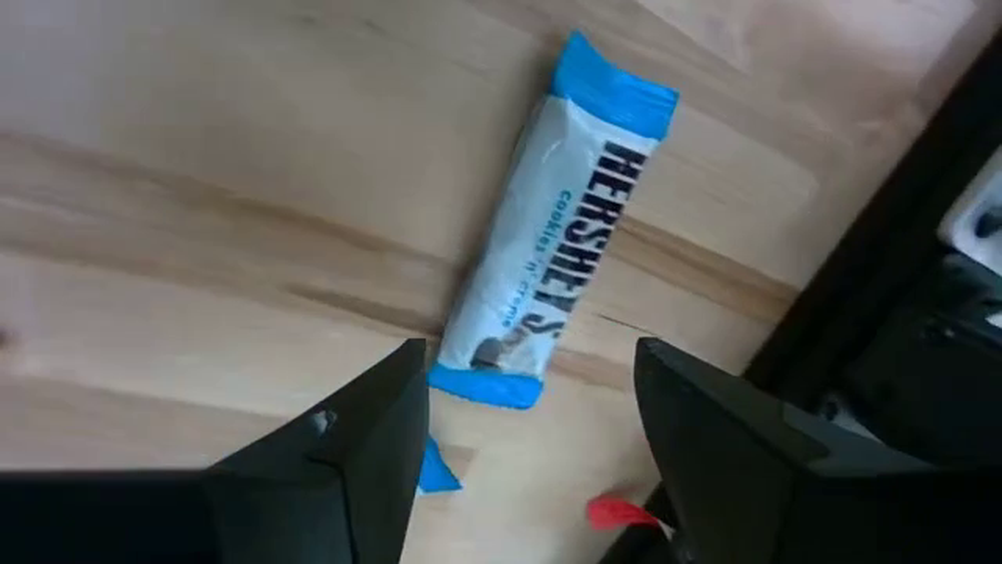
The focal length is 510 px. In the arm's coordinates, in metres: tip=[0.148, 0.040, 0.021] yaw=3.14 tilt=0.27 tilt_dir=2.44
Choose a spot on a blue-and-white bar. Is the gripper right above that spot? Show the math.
Blue-and-white bar: at (551, 290)
Spot straight below the gripper: (523, 307)
Error right in the picture ≈ 0.007 m
Error up in the picture ≈ 0.004 m
Picture right, in the arm's axes = (cos(yaw), sin(yaw)) = (cos(3.14), sin(3.14)) = (-1.000, 0.002)
Picture up, in the arm's axes = (-sin(yaw), cos(yaw)) = (-0.002, -1.000)
Move = error right · picture right + error up · picture up = 0.007 · (-1.000, 0.002) + 0.004 · (-0.002, -1.000) = (-0.007, -0.004) m
Goal = tip + move = (0.148, 0.040) + (-0.007, -0.004) = (0.141, 0.036) m
Distance to move = √((-0.007)² + (-0.004)²) = 0.008 m
Lined up (within 0.02 m)? 0.008 < 0.02, so yes
